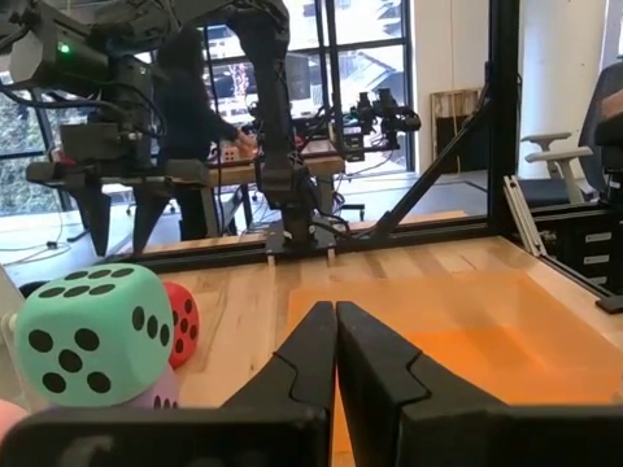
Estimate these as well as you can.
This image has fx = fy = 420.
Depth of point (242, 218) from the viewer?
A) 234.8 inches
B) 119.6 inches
B) 119.6 inches
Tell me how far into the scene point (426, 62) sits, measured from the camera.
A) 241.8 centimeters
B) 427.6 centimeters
B) 427.6 centimeters
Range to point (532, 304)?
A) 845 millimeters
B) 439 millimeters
B) 439 millimeters
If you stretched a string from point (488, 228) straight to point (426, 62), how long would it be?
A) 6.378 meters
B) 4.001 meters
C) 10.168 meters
B) 4.001 meters
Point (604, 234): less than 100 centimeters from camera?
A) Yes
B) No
A) Yes
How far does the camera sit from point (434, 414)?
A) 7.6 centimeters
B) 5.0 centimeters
B) 5.0 centimeters
